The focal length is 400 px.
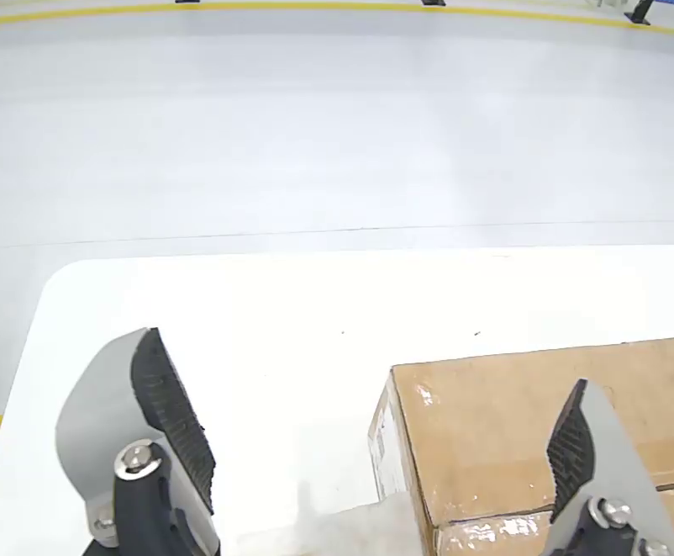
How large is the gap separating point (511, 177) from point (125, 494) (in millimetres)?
1870

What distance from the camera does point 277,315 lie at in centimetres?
52.5

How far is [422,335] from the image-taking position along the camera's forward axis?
20.33 inches

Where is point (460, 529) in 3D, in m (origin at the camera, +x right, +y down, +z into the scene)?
(0.079, 0.159, 0.229)

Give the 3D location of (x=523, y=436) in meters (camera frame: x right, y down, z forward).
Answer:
(0.136, 0.113, 0.271)

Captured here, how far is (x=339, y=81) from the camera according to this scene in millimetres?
2097

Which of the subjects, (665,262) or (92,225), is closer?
(665,262)

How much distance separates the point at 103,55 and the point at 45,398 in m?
2.276

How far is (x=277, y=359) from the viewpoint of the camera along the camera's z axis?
0.485 meters

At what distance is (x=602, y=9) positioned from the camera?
112.90 inches

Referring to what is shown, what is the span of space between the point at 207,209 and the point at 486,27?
205.1cm

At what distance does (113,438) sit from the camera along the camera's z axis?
8.3 centimetres

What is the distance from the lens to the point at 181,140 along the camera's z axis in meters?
1.772

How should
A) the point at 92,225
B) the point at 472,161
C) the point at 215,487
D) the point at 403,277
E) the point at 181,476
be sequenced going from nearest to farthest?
the point at 181,476, the point at 215,487, the point at 403,277, the point at 92,225, the point at 472,161

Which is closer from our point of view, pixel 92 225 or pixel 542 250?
pixel 542 250

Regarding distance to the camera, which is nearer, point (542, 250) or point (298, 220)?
point (542, 250)

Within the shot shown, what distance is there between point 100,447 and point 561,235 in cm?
173.0

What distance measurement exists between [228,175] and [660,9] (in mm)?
3282

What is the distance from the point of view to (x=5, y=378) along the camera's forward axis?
1.079 meters

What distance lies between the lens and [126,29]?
2337 mm

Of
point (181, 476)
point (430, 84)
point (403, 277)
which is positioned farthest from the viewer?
point (430, 84)

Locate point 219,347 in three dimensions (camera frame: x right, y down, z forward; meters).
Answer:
(-0.144, 0.085, 0.491)

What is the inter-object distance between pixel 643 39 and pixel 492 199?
6.768 ft
